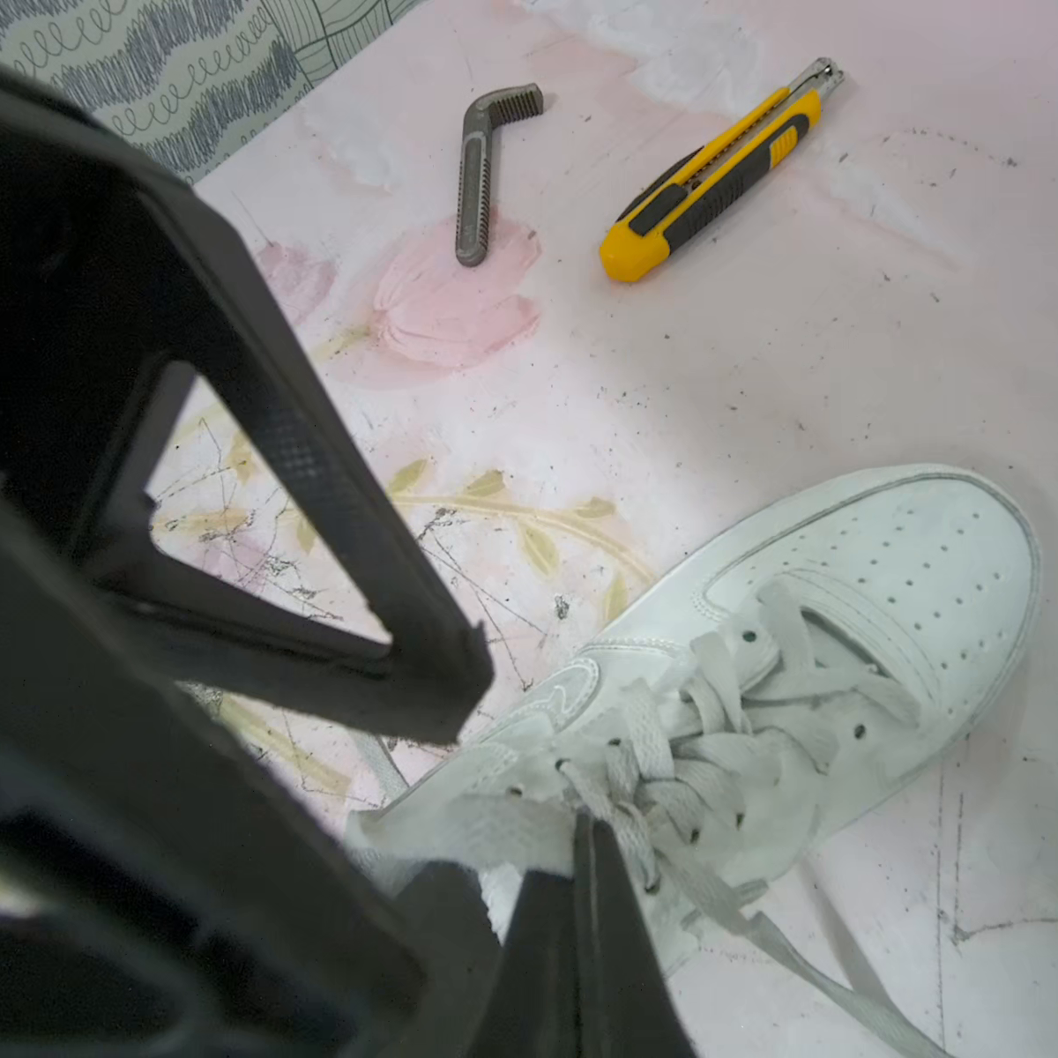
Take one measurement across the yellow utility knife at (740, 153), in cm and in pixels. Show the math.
Physical size ≈ 15.9 cm
Edge pixels: (603, 265), (841, 71)
Size in the image = √((841 - 603)² + (265 - 71)²) = 307 px
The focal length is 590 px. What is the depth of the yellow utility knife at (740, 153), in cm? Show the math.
Distance = focal length × physical size / size in the image = 590 × 15.9 / 307 = 30.6 cm
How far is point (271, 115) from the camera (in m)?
0.493
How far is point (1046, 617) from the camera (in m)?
0.212
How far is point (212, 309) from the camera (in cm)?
7.9
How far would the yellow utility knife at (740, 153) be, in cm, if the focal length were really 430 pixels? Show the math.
Distance = focal length × physical size / size in the image = 430 × 15.9 / 307 = 22.3 cm
